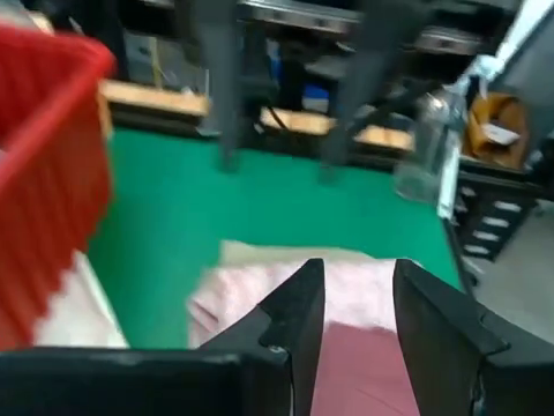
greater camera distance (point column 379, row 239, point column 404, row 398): Point column 379, row 239.
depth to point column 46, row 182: 0.367 meters.
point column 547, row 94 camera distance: 1.122 meters.
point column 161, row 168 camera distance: 0.637 meters.
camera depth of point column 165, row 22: 0.191 meters.
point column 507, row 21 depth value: 0.165 meters.
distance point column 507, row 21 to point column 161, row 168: 0.558 meters.
